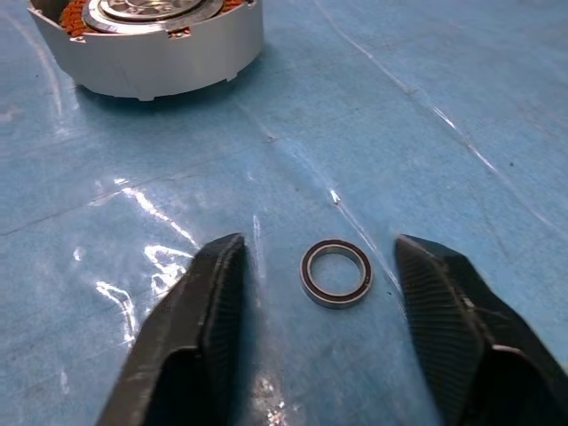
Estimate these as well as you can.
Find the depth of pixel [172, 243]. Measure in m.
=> 0.109m.
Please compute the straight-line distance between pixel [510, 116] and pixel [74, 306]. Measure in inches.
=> 6.9in.
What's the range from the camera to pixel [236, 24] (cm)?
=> 13.8cm.
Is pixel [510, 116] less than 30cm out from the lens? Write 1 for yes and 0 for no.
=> 1
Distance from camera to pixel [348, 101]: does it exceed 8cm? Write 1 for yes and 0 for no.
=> 1
